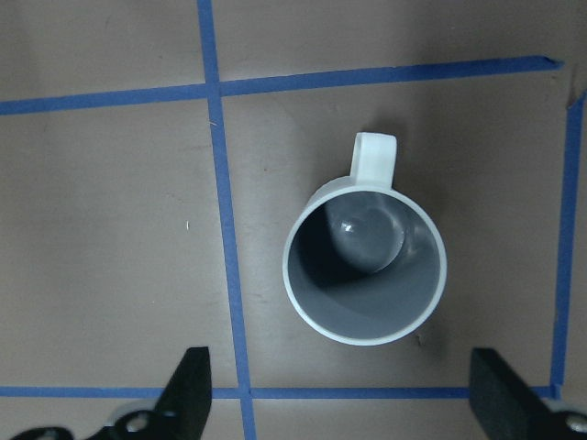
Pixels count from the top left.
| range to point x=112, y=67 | 29.3 centimetres |
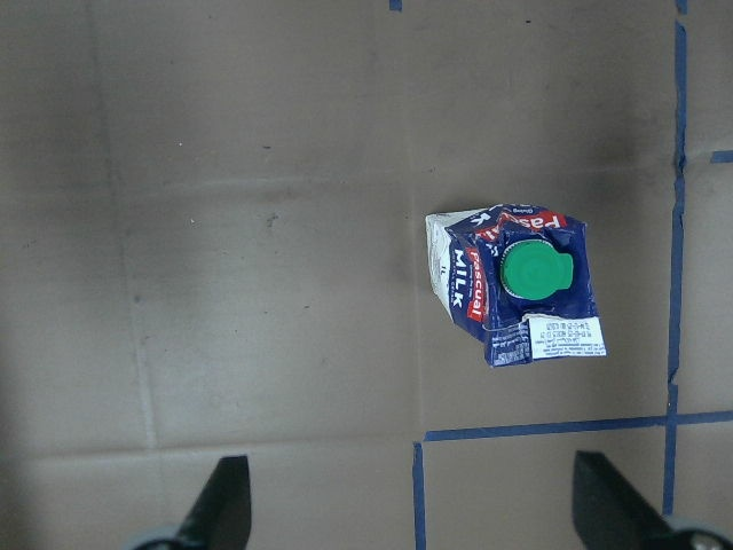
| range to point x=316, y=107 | 44.4 centimetres |
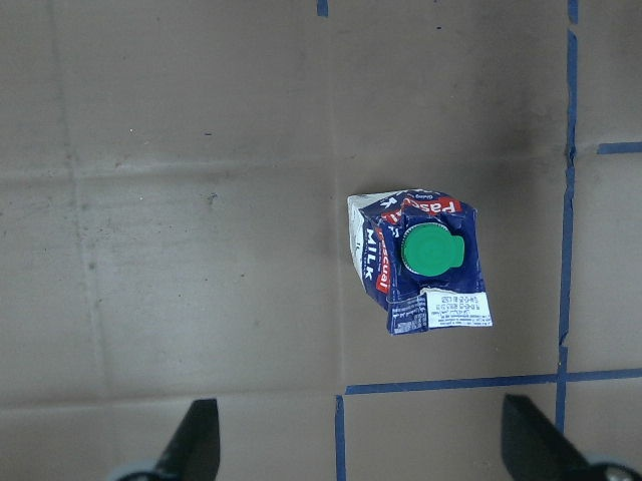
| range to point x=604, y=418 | 50.6 centimetres |
